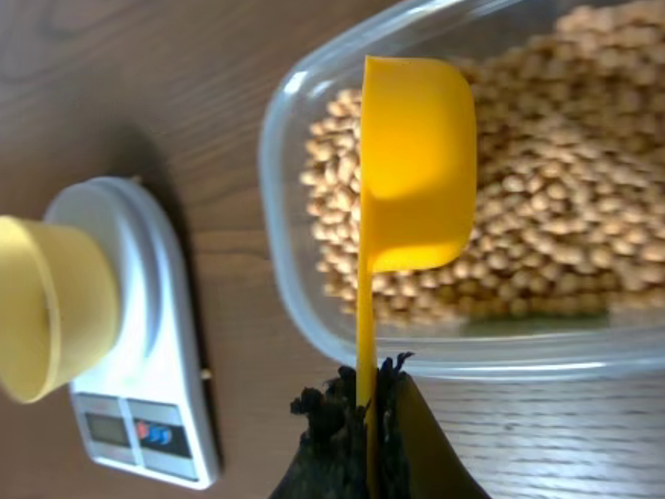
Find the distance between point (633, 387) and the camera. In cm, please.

18.7

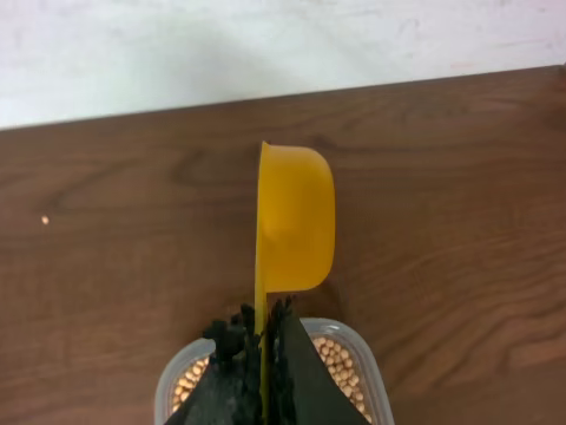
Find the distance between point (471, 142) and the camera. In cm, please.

50.1

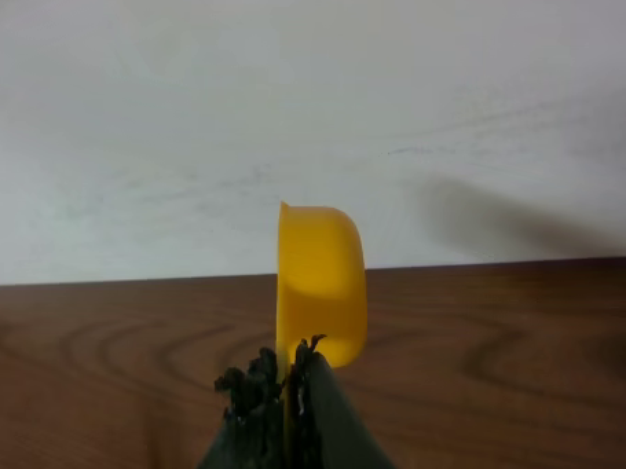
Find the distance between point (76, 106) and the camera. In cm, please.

36.2

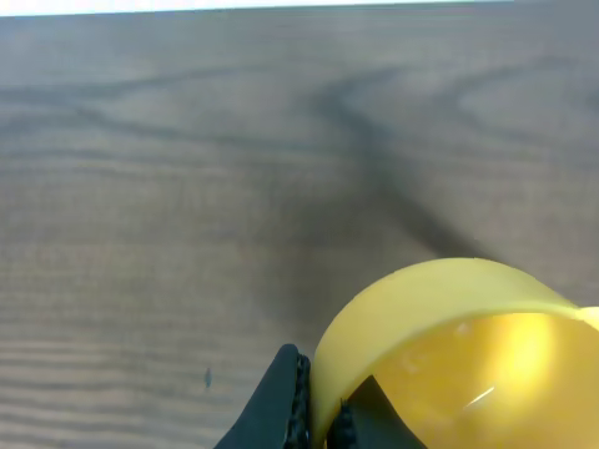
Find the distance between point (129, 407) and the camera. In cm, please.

23.4

